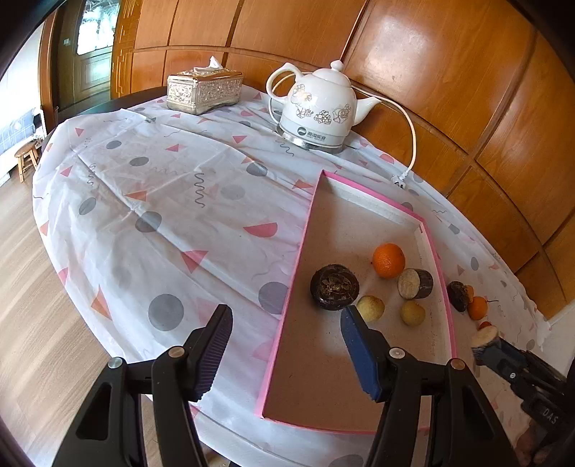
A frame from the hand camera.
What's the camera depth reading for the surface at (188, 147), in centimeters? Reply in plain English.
Relative to the camera, the surface at (188, 147) sits at a depth of 30 centimetres.
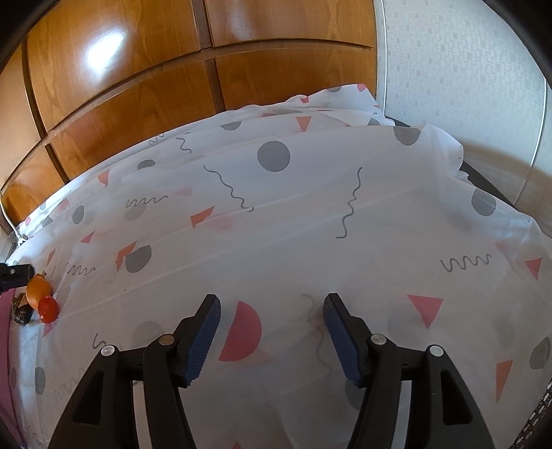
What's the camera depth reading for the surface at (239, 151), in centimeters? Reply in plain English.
Relative to the camera, the surface at (239, 151) sits at a depth of 20 centimetres.
